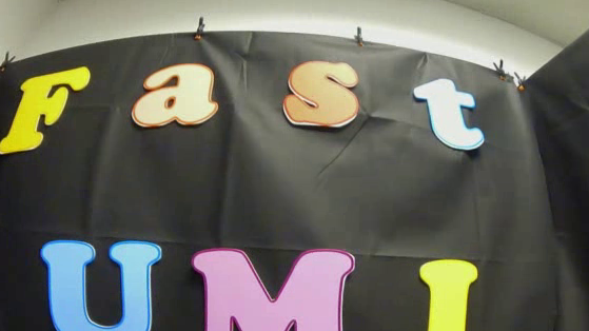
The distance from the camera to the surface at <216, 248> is 27.1in.
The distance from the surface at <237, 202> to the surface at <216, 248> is 4.8in.
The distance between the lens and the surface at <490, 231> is 29.8in.
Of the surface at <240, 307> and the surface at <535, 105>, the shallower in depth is the surface at <240, 307>.
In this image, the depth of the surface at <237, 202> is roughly 29.0in.
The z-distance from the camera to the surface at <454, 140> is 34.7in.
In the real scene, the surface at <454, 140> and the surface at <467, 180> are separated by 5.4in, point to point.
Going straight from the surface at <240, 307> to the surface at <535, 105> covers 47.9in.
